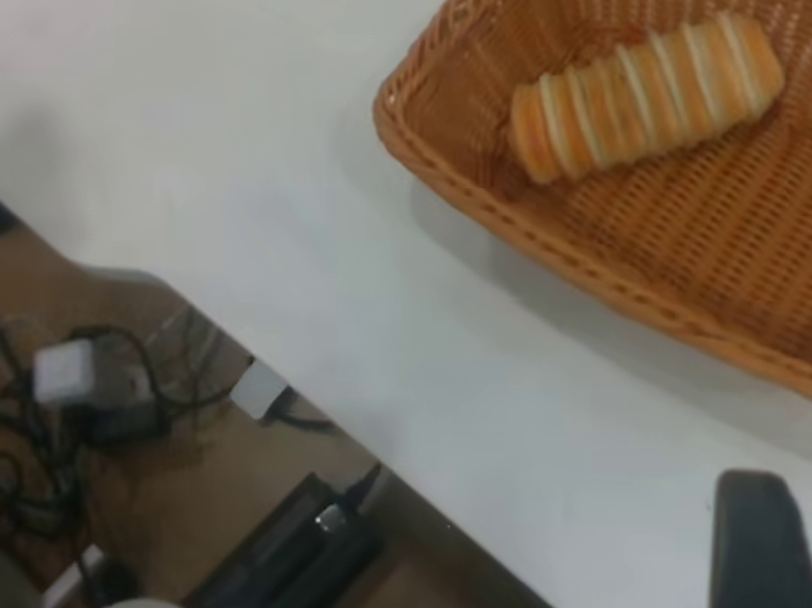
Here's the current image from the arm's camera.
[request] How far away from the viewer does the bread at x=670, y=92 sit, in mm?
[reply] ~552 millimeters.
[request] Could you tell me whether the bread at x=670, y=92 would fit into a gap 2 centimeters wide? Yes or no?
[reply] No.
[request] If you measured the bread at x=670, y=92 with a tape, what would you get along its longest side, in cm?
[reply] ~14 centimeters.
